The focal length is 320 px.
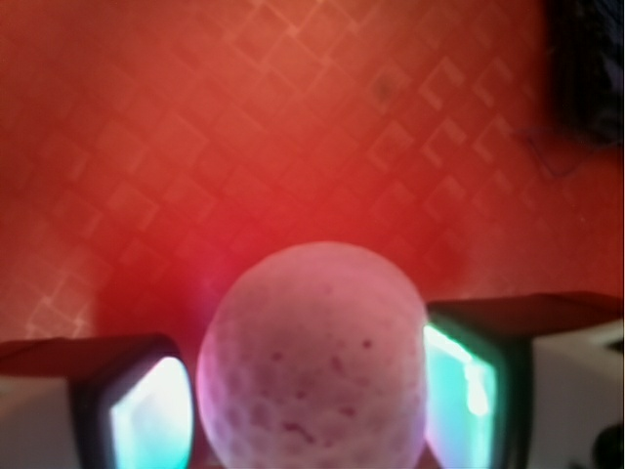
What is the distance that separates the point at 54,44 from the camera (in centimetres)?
6.5

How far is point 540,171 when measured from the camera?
79 mm

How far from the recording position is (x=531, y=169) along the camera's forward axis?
0.258ft

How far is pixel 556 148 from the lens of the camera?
77mm

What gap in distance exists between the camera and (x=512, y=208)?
81 millimetres

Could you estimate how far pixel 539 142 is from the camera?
0.253 ft

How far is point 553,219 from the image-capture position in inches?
3.21

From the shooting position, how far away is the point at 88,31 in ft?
0.21
